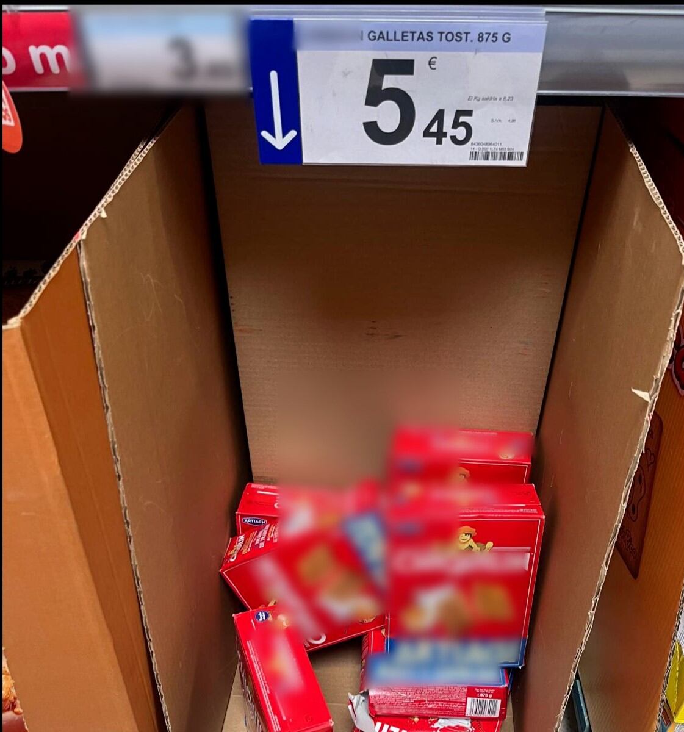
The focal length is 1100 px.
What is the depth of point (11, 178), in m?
1.227
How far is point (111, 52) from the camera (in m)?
0.833
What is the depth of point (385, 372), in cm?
122.4
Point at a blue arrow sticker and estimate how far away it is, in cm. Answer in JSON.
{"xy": [276, 91], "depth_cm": 87.2}
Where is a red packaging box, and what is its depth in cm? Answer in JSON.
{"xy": [464, 567], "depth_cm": 112.1}
